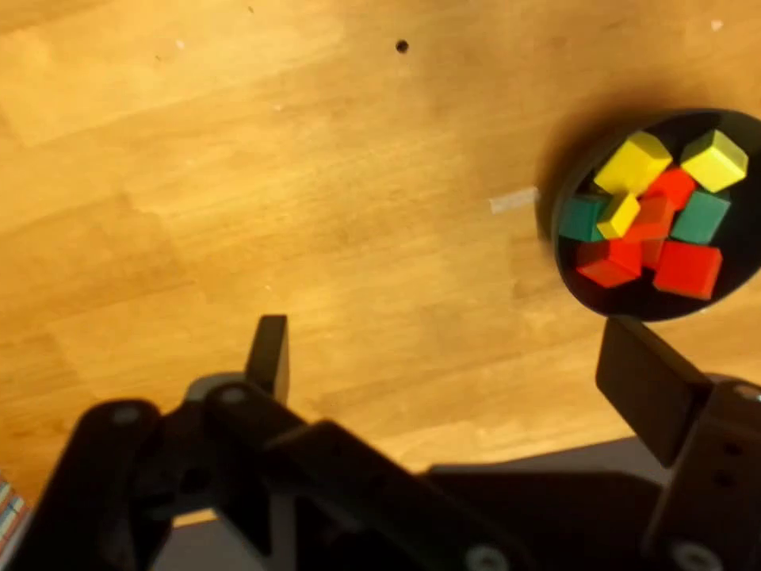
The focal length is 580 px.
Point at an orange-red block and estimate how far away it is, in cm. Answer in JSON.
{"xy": [651, 218], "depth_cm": 44.9}
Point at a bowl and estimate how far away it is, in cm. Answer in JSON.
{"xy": [755, 206], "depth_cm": 45.5}
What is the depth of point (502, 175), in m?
0.472
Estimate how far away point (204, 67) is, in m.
0.432
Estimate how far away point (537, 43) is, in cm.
42.3
